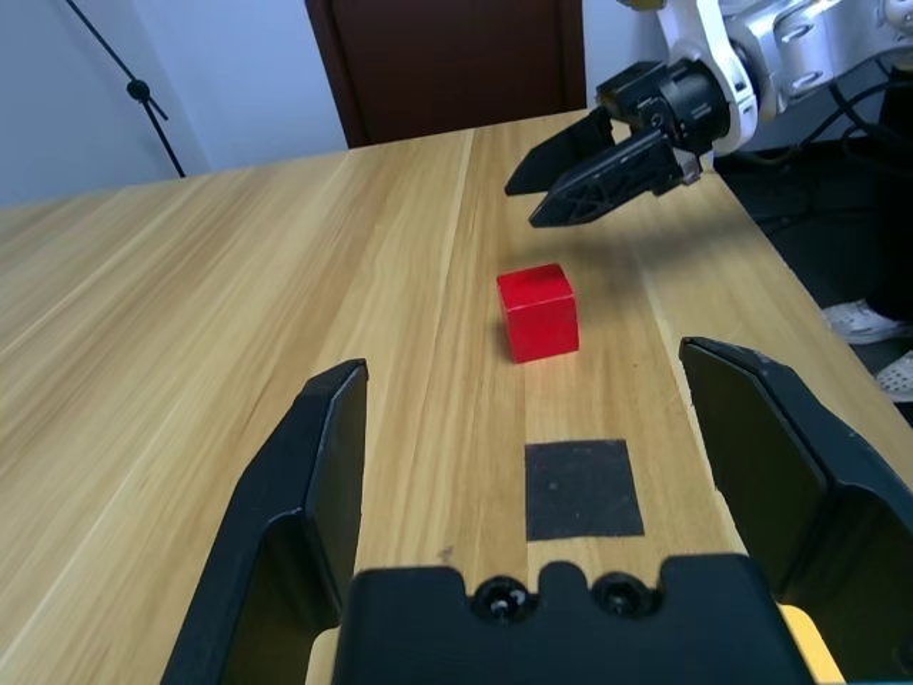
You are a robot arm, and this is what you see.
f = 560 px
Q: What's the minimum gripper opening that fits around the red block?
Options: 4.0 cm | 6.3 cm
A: 4.0 cm
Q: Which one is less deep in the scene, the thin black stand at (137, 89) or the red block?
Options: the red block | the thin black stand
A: the red block
